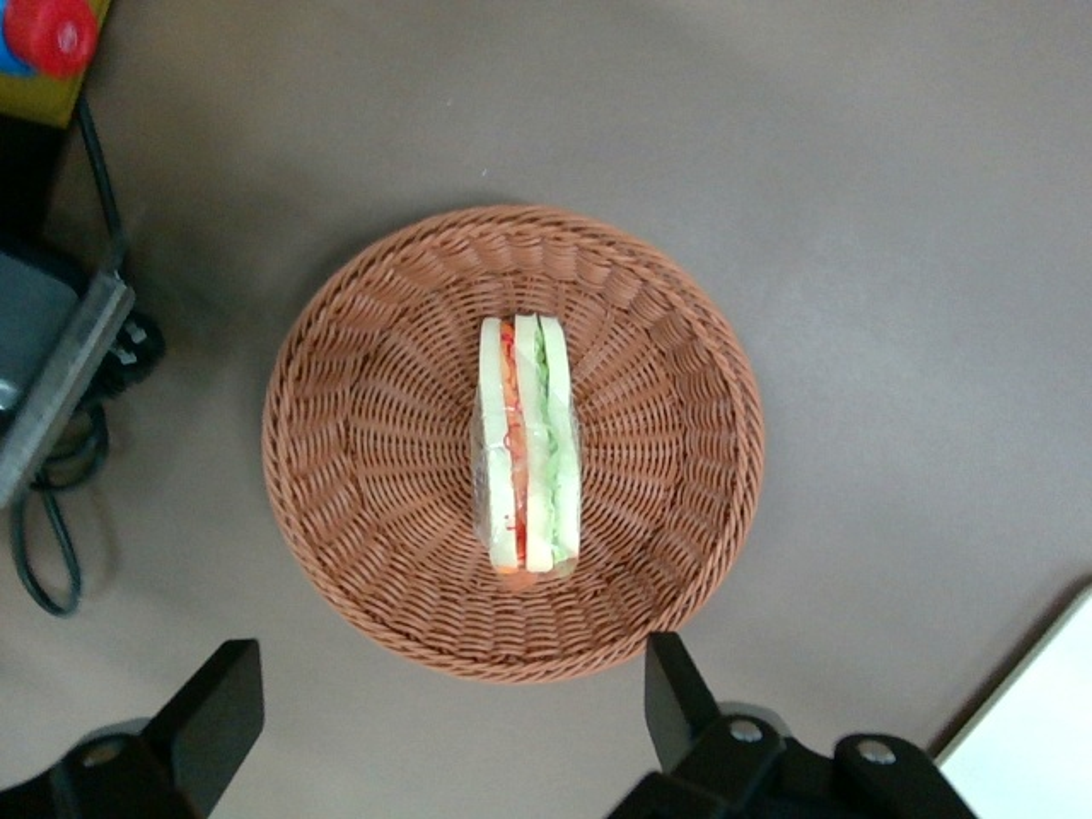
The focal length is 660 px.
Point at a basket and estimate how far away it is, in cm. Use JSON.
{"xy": [359, 512], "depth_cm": 43.6}
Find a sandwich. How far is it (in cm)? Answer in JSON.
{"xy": [528, 444], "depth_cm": 34.5}
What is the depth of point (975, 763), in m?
0.499
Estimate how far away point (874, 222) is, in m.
0.404
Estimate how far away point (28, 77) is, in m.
0.334
